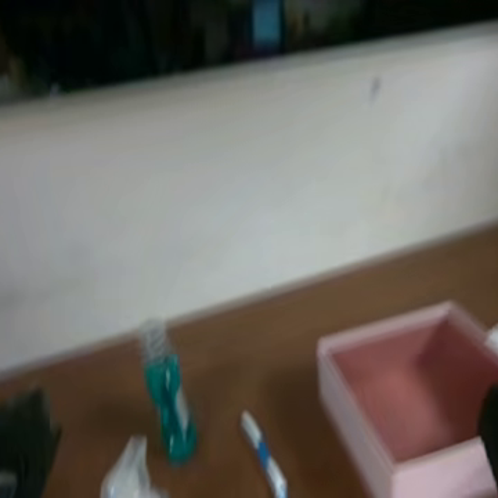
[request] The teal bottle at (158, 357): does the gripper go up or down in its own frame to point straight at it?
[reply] Move the gripper down.
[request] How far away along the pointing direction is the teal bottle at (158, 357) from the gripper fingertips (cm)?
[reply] The teal bottle at (158, 357) is 31.1 cm ahead.
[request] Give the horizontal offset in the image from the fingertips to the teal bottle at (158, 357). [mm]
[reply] 123 mm to the left, approximately.
